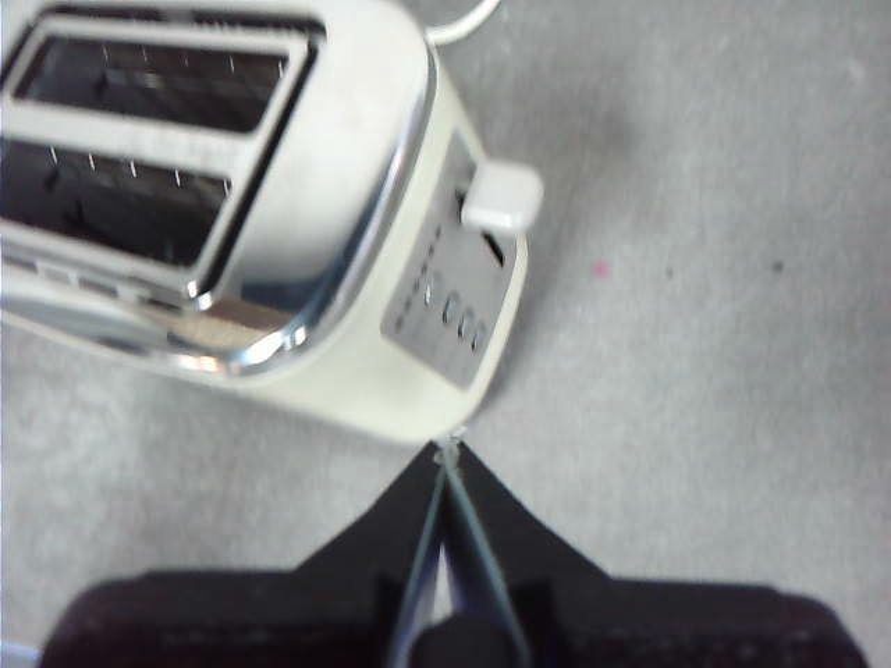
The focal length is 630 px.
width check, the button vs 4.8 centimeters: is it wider Nope.
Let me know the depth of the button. 23.8 centimeters.
